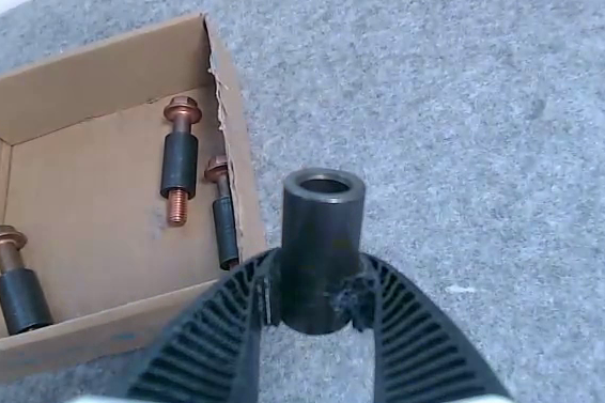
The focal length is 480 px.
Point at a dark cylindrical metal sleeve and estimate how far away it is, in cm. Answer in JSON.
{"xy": [179, 166], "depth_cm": 25.6}
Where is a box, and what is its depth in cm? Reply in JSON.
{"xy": [79, 127], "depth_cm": 30.1}
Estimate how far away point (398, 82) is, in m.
0.277
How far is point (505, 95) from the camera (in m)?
0.260
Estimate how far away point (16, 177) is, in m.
0.291
